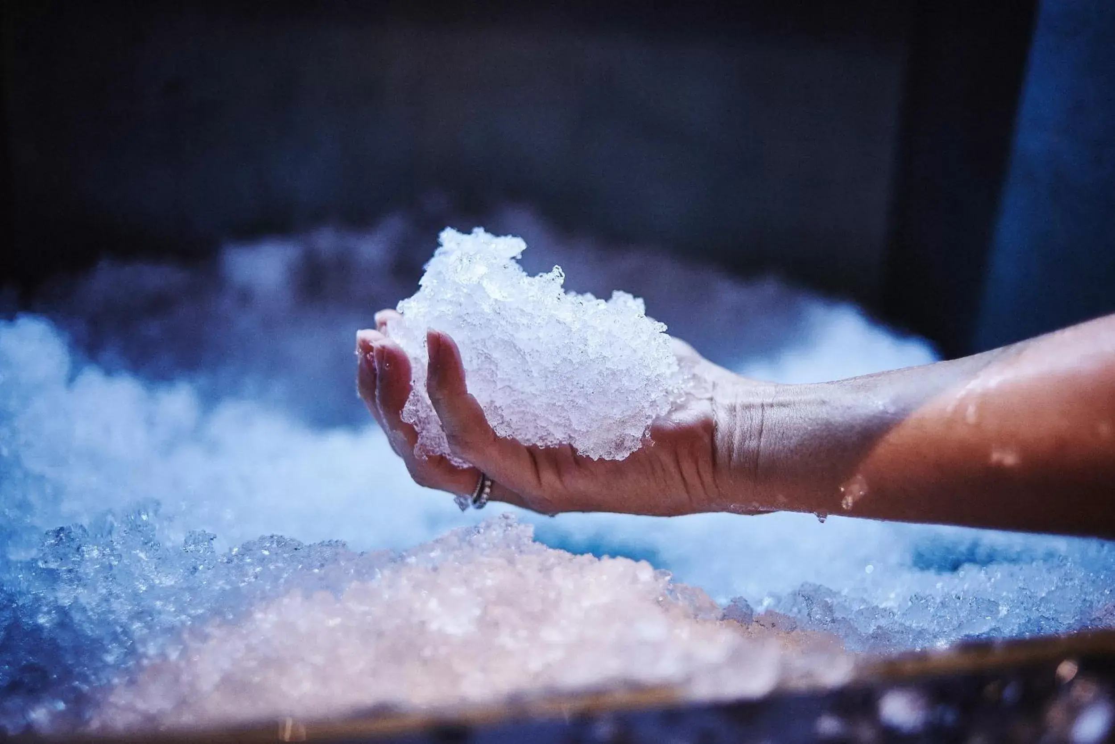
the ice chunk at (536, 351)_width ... 0.110 m.
